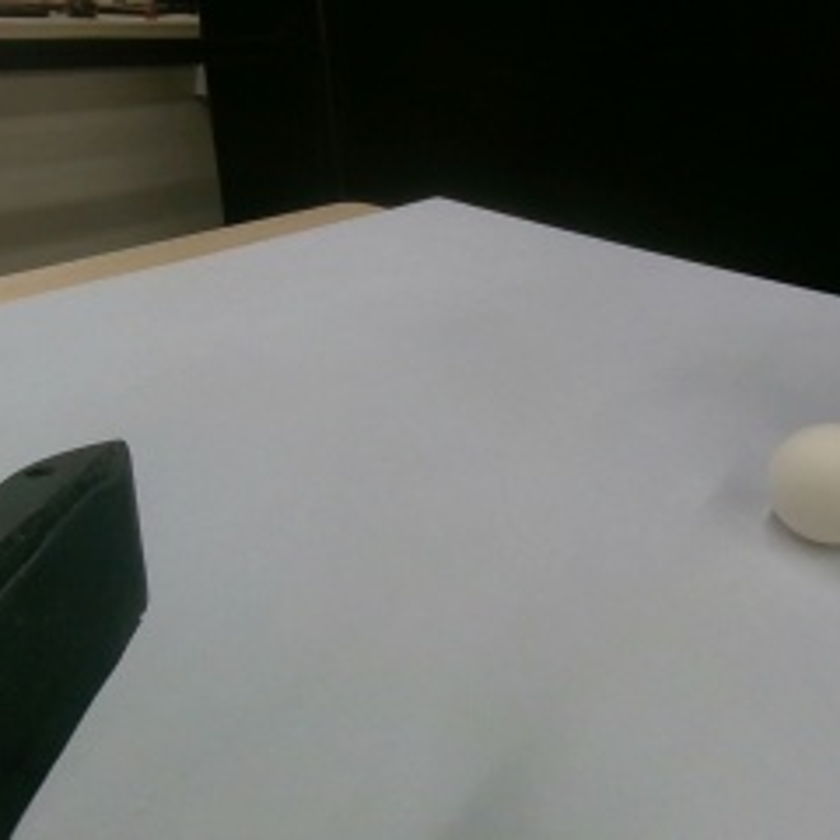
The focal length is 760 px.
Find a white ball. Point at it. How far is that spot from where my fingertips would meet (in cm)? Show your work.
Where the fingertips would meet: at (488, 471), depth ≈ 11.4 cm
White ball: at (827, 460), depth ≈ 24.1 cm
Forward = object depth - fingertip depth = 24.1 - 11.4 = 12.7 cm
Right of the fingertips ≈ 11.9 cm
Down from the fingertips ≈ 0.5 cm
Distance = √(forward² + right² + down²) = √(12.7² + 11.9² + 0.5²) = 17.4 cm
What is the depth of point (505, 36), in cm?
103.9
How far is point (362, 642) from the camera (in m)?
0.21
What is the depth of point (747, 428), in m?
0.33
